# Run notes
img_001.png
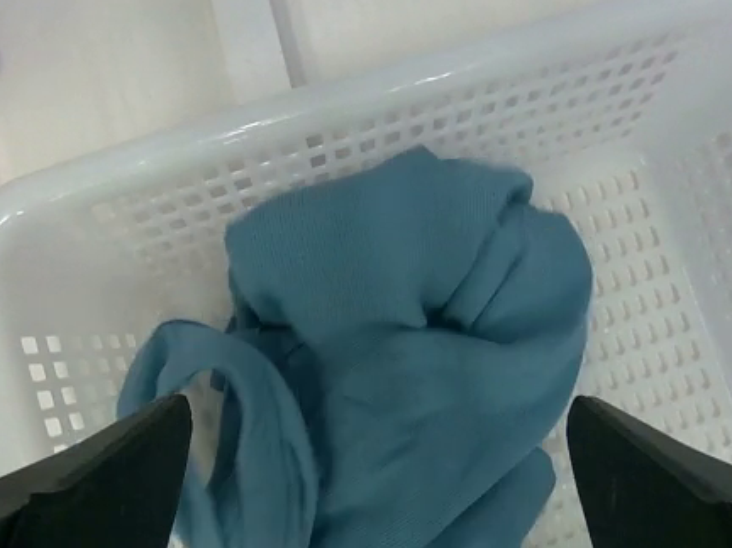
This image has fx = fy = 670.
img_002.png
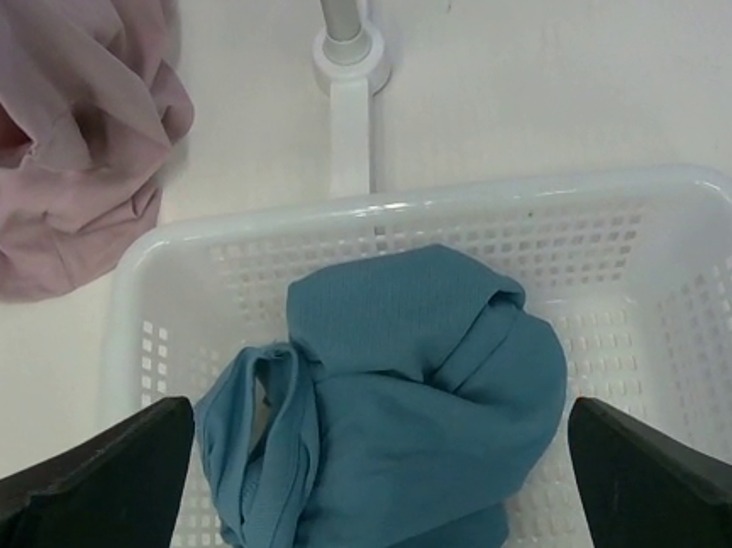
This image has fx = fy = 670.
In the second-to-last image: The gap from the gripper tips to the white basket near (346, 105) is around thirteen centimetres.
